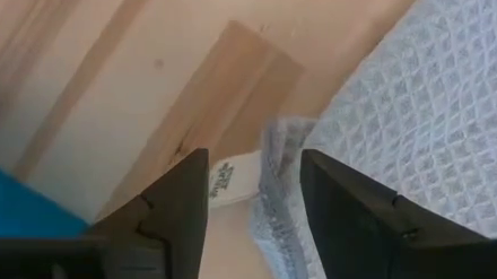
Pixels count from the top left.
need to line up on the small white tag located at (235,174), how much each way
Answer in m. Round it. Leave out the unit. Count right and up as positive. Answer: [+0.00, -0.03]
Forward distance along the tool axis, fingertips to the small white tag located at (235,174) in m? Round it. Leave out the unit. Answer: 0.04
